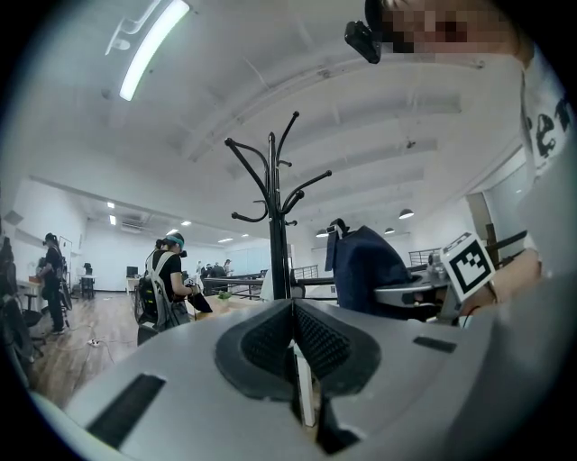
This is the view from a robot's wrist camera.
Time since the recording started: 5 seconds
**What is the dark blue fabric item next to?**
The black coat stand

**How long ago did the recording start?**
The recording started 5 seconds ago.

**Which is closer to where the photo was taken from, pixel <394, 217> or the hooks at <273, 171>? Answer in JSON.**
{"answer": "hooks at <273, 171>"}

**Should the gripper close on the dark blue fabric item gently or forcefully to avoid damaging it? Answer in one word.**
Gently

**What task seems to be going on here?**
Someone seems to be using a hand-held gripper to handle a dark blue fabric item near a coat rack.

